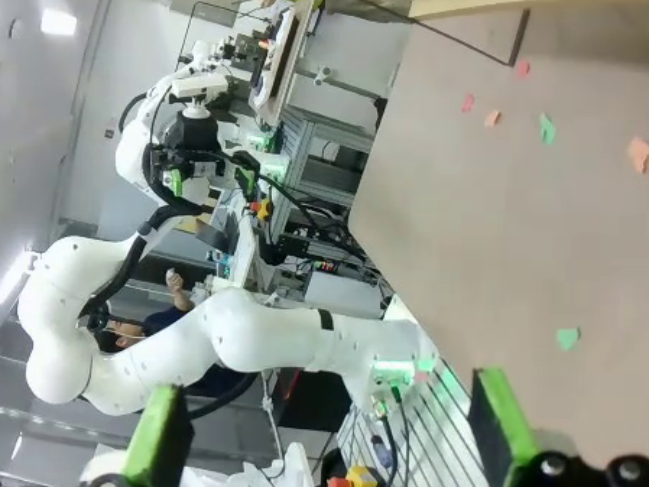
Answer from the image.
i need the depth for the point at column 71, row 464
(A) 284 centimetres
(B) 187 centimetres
A
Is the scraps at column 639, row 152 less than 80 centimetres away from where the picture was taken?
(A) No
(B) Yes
B
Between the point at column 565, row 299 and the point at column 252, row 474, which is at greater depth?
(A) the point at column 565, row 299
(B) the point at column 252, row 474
B
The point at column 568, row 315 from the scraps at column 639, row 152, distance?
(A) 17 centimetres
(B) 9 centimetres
A
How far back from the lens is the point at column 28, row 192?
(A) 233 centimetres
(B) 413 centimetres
B
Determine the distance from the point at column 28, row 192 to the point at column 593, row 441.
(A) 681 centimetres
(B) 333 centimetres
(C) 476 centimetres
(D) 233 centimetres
C
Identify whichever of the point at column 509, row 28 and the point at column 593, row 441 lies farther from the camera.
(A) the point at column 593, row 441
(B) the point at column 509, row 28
B
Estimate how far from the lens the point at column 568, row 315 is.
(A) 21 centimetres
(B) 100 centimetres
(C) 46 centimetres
C
